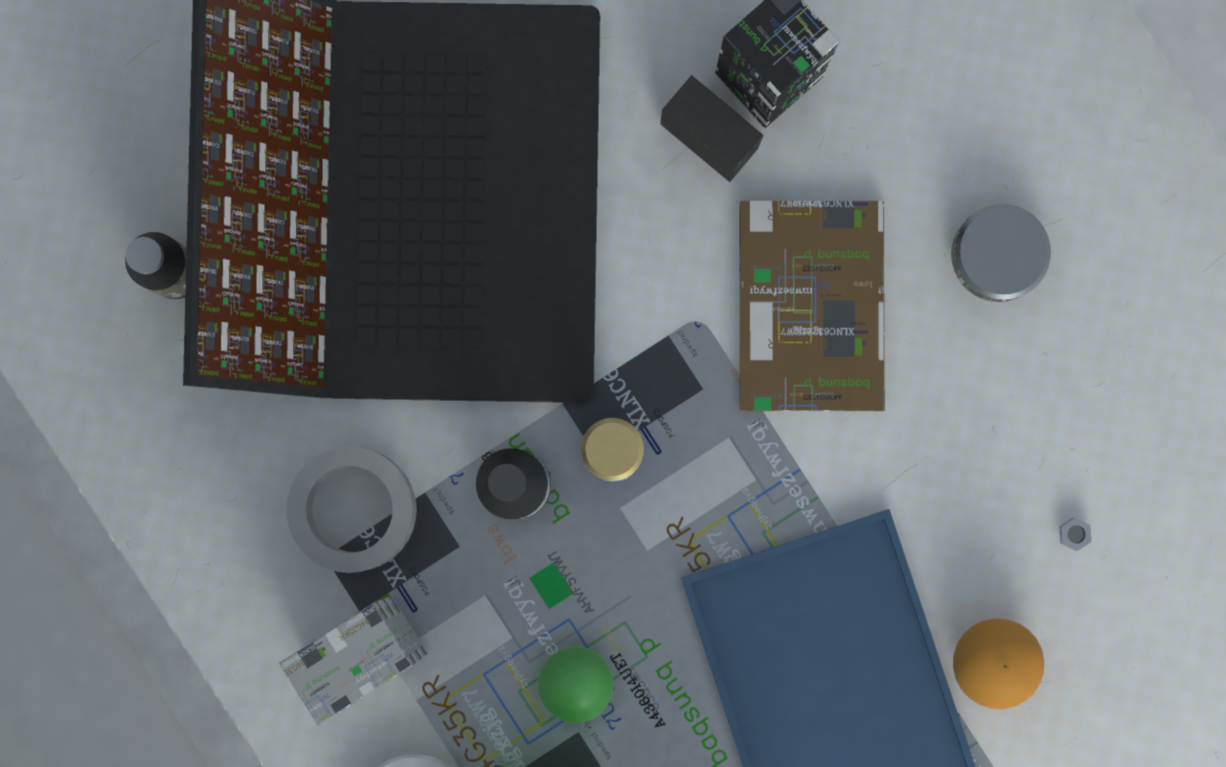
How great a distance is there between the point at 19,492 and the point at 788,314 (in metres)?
1.02

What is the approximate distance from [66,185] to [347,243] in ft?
0.85

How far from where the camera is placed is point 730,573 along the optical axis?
7.414 feet

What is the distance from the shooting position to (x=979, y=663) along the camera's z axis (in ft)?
7.19

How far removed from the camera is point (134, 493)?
7.437 ft

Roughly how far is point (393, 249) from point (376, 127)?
0.11 metres

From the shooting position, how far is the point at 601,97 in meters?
2.28

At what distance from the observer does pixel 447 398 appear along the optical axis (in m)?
2.26

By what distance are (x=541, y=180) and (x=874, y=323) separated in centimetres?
32.4

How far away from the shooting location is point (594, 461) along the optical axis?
2.13 meters

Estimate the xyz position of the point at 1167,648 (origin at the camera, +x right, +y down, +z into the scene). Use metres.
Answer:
(0.494, 0.236, 2.260)

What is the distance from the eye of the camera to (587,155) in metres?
2.27

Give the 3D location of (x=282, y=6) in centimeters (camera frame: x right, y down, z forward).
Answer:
(-28.6, -32.6, 219.0)

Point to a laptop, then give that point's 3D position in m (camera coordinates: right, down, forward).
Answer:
(393, 199), at (-0.197, -0.164, 2.267)

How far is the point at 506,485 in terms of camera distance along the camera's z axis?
2036mm
